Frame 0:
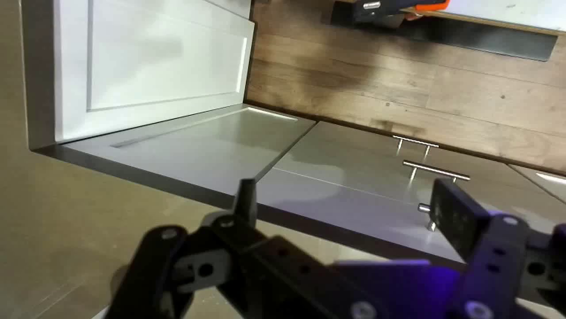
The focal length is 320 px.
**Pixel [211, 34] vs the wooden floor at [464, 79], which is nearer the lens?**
Pixel [211, 34].

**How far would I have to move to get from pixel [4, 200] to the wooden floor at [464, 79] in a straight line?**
126.5 centimetres.

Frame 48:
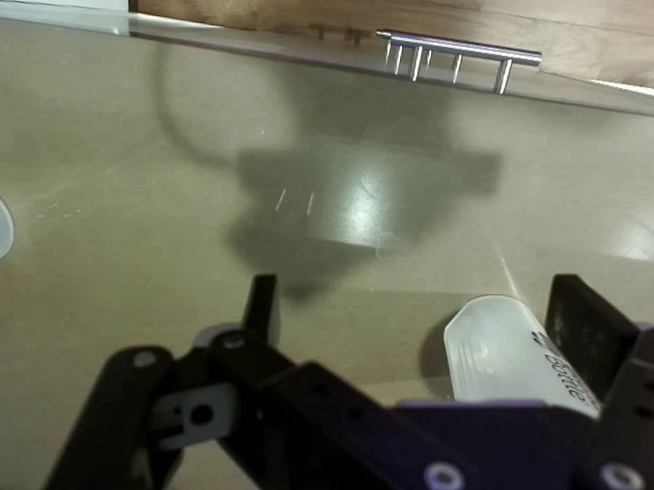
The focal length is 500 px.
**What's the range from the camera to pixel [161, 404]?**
9.7 centimetres.

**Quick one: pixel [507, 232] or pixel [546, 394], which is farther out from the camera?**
Pixel [507, 232].

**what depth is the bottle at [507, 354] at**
31.7 centimetres.

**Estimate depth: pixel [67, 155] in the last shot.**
35.6 centimetres.

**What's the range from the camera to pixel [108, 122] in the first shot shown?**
57.4 centimetres.

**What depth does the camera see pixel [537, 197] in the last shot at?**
34.6 centimetres.

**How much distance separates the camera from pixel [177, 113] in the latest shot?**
34.0 centimetres.

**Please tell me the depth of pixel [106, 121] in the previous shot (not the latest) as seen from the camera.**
56.9 centimetres.

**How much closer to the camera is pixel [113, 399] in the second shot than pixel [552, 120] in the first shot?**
99.5 centimetres.

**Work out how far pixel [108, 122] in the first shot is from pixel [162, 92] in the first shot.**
16.8 centimetres.

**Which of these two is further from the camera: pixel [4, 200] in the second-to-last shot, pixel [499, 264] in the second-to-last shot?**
Pixel [4, 200] in the second-to-last shot.

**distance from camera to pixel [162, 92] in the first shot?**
71.5 centimetres.

